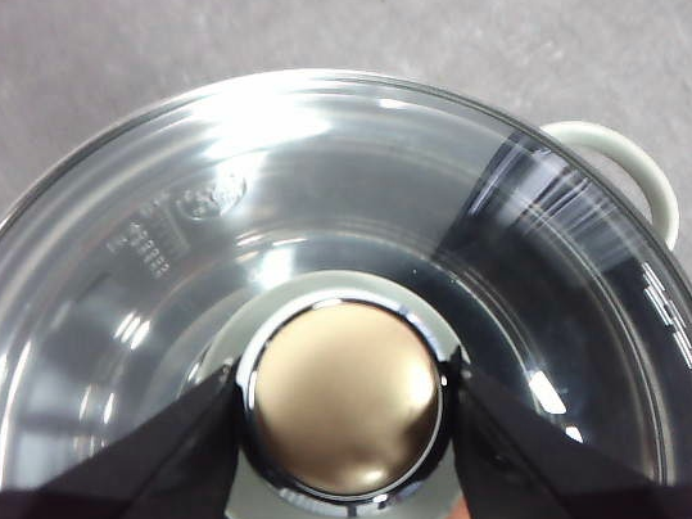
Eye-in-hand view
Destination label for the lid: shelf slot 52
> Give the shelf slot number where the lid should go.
Slot 52
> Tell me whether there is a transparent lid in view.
Yes, there is.
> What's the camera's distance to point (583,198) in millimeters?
206
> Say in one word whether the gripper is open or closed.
Closed
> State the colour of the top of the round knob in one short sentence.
The top of the knob is gold.
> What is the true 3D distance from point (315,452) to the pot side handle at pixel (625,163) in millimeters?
184
